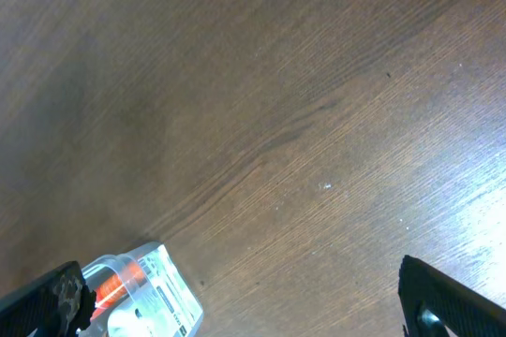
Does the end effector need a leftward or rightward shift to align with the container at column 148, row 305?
Left, judging by the image.
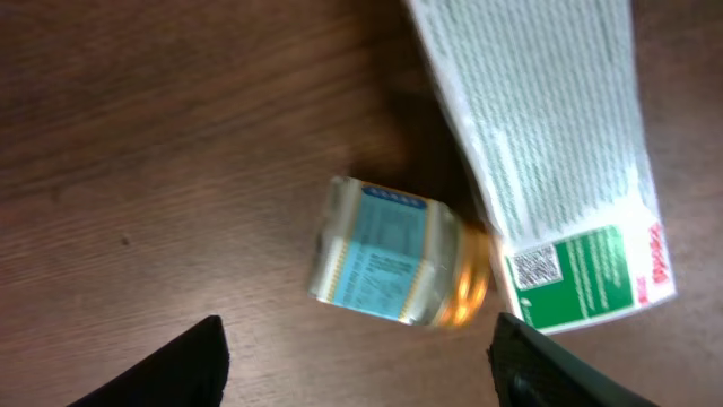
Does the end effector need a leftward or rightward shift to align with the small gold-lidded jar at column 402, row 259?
Right, judging by the image.
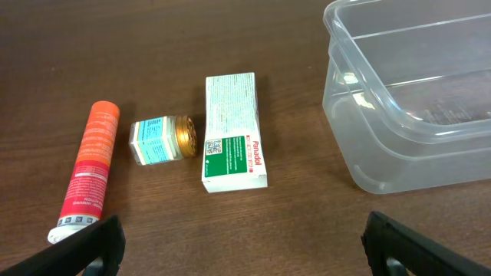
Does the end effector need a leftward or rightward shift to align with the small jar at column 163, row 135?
Left, judging by the image.
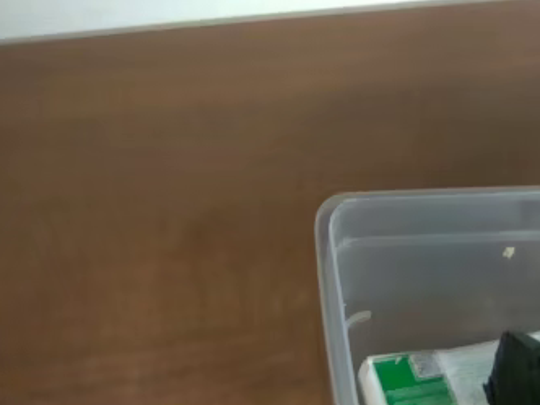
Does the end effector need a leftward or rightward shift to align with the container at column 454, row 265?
Right, judging by the image.
